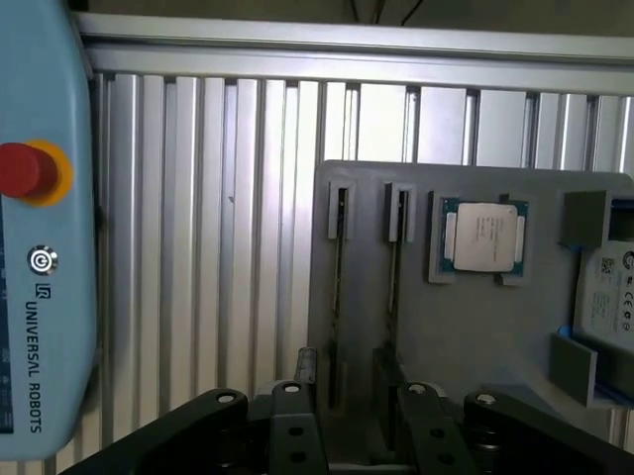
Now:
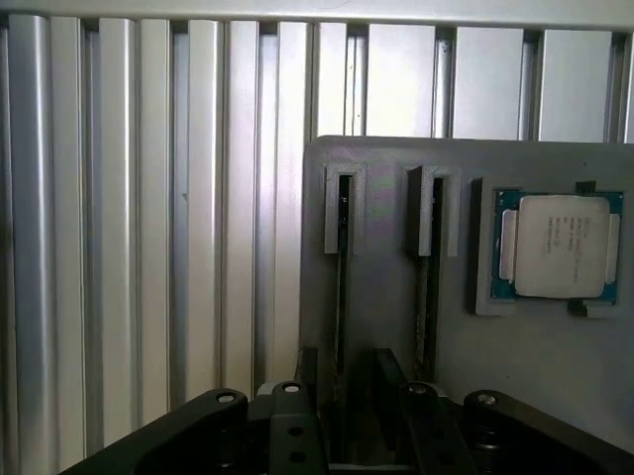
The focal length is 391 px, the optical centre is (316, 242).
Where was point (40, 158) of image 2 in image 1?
[132, 171]
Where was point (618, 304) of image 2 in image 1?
[524, 276]
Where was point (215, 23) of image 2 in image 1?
[255, 81]
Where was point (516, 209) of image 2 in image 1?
[456, 212]
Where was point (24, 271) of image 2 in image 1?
[119, 249]
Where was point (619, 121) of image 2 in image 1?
[532, 152]
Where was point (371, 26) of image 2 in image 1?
[362, 85]
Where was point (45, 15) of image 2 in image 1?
[140, 74]
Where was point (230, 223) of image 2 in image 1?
[263, 218]
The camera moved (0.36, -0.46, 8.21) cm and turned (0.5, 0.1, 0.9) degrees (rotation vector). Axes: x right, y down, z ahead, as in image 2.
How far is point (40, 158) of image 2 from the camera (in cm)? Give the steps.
Match in image 1: (132, 171)
Lens distortion: small
Corrected for the turn = (132, 171) rotated by (-0.5, -0.1, -0.9) degrees = (130, 177)
Disparity in x = 130 - 40 = 90 px
Pixels from centre = 130 - 316 = -186 px
Depth = (focal length * move right - pixels from centre * move ahead) / disparity = (391 * 0.36 - (-186) * 8.21) / 90 = (140.76 - (-1527.06)) / 90 = 1667.82 / 90 = 18.5 cm
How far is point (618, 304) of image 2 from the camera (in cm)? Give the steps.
Match in image 1: (524, 276)
Lens distortion: small
Corrected for the turn = (524, 276) rotated by (-0.5, -0.1, -0.9) degrees = (524, 276)
Disparity in x = 524 - 618 = -94 px
Pixels from centre = 524 - 316 = 208 px
Depth = (focal length * move right - pixels from centre * move ahead) / disparity = (391 * 0.36 - 208 * 8.21) / (-94) = (140.76 - 1707.68) / (-94) = -1566.92 / (-94) = 16.7 cm
